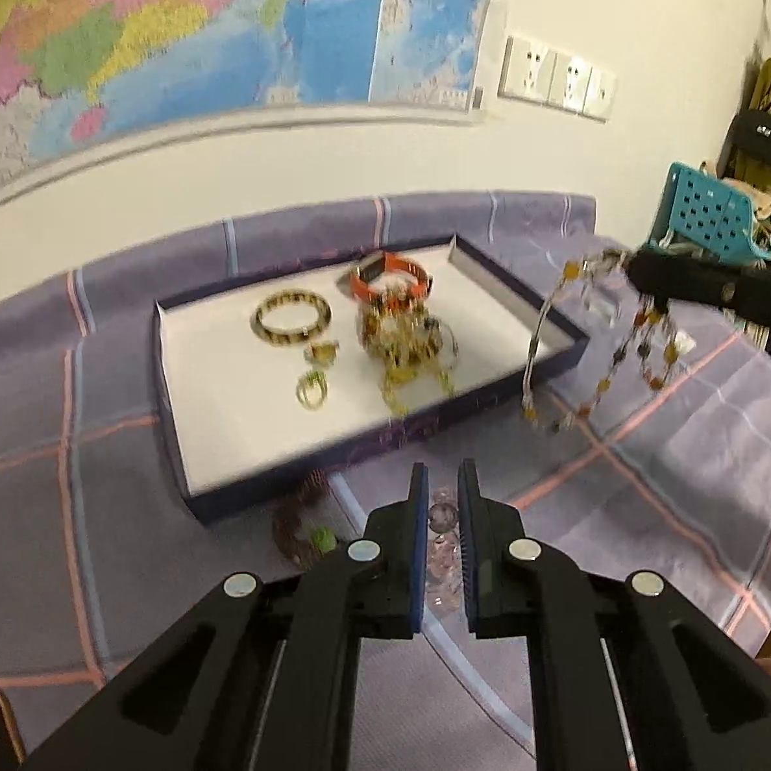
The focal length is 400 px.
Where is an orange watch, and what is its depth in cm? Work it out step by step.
Pixel: (367, 271)
Opposite edges: (350, 273), (431, 287)
Size in the image = √((431 - 350)² + (287 - 273)²) = 82 px
Real size ≈ 7.1 cm
Depth = focal length · real size / size in the image = 400 · 7.1 / 82 = 34.6 cm
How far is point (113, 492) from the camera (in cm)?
16.9
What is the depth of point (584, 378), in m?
0.311
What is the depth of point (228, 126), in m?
0.277
